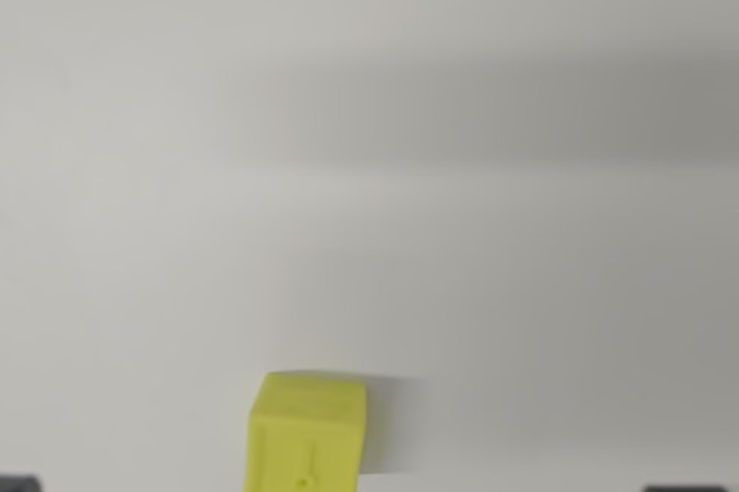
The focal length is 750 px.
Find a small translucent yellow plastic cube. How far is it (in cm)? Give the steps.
Location: (307, 421)
Edge pixels: (250, 444), (361, 456)
Span in the image = sqrt((361 - 250)^2 + (456 - 444)^2) = 112 px
Actual span ≈ 5.2 cm
Distance = focal length * actual span / span in the image = 750 * 5.2 / 112 = 34.8 cm
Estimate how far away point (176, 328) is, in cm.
39.4
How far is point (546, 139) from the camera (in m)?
0.360
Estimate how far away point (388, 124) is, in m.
0.361
